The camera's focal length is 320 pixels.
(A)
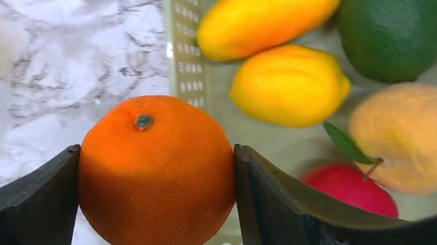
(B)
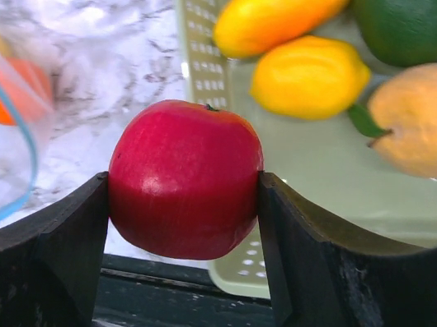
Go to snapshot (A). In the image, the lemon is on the right.
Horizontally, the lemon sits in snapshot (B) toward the right.
